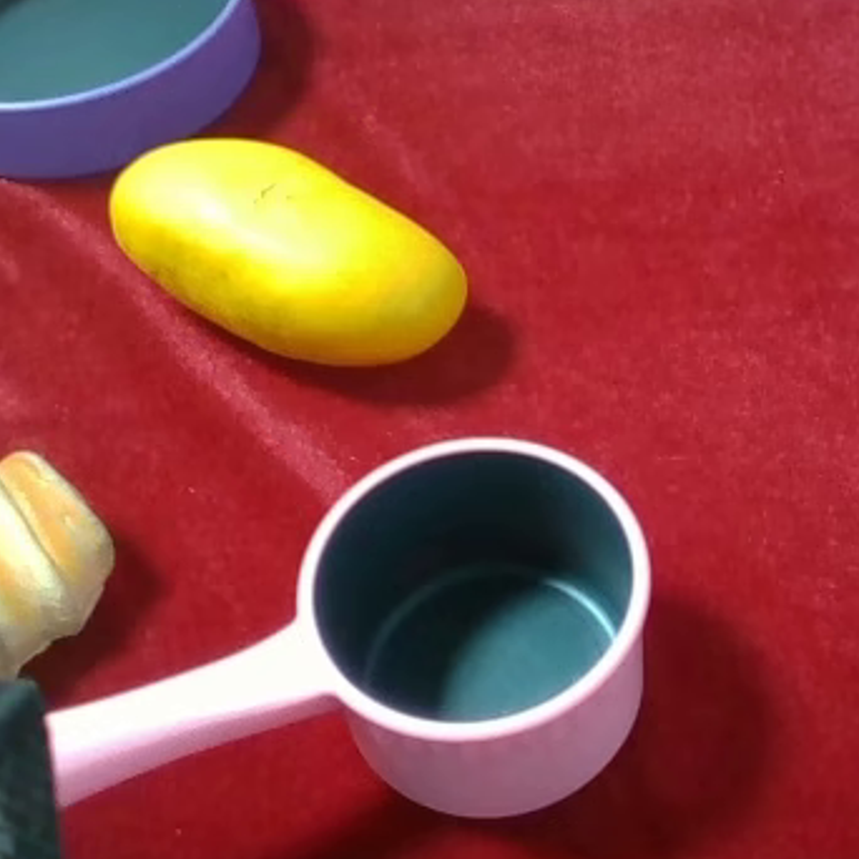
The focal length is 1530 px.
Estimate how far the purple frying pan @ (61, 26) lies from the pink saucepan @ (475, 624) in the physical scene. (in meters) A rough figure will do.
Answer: 0.33 meters
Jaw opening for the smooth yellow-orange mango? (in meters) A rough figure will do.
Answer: 0.06 meters
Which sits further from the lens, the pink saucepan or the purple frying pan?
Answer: the purple frying pan
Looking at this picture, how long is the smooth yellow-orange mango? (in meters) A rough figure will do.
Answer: 0.11 meters
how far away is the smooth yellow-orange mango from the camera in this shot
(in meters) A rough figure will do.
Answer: 0.46 meters
